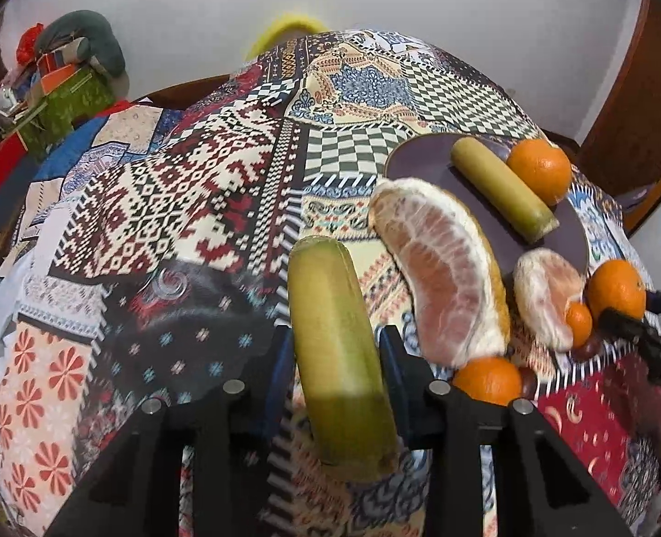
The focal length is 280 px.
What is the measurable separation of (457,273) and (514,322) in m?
0.064

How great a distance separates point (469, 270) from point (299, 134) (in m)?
0.203

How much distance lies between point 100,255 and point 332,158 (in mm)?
205

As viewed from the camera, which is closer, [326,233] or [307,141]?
[326,233]

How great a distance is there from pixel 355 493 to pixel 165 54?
1.586 meters

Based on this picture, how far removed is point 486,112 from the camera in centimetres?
36.8

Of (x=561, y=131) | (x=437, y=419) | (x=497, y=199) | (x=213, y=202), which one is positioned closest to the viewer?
(x=437, y=419)

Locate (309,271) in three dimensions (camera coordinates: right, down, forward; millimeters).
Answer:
(-8, 1, 113)

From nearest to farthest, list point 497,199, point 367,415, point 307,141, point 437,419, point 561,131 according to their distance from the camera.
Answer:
1. point 437,419
2. point 367,415
3. point 497,199
4. point 307,141
5. point 561,131

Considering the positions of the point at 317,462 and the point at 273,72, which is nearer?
the point at 317,462

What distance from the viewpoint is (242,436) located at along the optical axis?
0.211 feet

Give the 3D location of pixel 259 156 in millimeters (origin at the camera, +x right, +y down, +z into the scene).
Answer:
(-56, -87, 204)

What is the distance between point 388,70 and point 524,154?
0.297m

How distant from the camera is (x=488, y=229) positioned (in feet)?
0.624

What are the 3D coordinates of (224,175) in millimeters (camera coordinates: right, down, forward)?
(-73, -63, 177)

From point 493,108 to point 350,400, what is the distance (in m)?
0.512

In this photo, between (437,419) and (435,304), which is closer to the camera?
(437,419)

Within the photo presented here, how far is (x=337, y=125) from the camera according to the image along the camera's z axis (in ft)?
0.907

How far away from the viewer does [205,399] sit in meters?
0.071

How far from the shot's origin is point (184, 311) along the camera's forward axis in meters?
0.132

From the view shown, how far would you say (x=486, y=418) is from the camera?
6.3 centimetres

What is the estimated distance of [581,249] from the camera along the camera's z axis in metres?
0.170

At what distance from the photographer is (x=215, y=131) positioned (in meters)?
0.212
